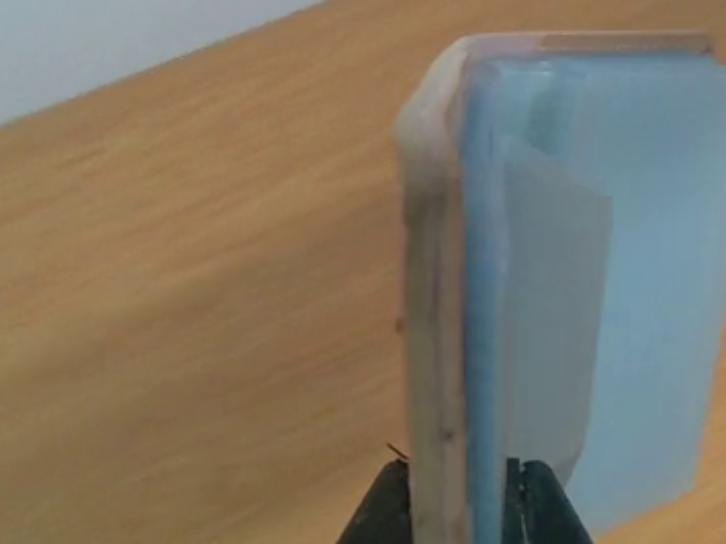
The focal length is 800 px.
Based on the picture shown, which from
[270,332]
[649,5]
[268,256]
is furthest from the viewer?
[649,5]

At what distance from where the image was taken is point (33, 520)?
14.60 inches

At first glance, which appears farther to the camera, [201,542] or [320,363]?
[320,363]

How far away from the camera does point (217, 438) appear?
37.9 centimetres

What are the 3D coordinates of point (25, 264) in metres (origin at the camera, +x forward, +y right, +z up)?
(0.471, -0.186, 0.005)

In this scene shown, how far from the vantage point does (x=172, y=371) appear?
40.6 centimetres

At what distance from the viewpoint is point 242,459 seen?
1.212 ft

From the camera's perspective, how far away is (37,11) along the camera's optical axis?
0.52 m

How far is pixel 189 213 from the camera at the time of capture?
0.47 m

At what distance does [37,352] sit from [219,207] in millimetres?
121

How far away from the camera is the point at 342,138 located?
1.611ft

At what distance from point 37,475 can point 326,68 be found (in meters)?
0.30

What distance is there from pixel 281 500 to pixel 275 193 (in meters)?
0.19

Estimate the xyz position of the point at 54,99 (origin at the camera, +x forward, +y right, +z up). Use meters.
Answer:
(0.565, -0.208, 0.118)

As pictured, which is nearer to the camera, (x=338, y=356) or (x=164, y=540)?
(x=164, y=540)

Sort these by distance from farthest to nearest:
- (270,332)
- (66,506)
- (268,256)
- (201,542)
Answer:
(268,256)
(270,332)
(66,506)
(201,542)

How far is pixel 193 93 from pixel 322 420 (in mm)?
271

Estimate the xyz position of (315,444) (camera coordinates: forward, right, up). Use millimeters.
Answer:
(366, -20, -76)

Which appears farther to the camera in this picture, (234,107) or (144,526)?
(234,107)

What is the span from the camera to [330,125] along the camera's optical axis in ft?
1.64

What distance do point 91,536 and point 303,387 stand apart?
0.353 feet

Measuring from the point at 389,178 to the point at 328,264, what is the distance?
0.221 feet

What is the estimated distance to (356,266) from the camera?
1.396ft
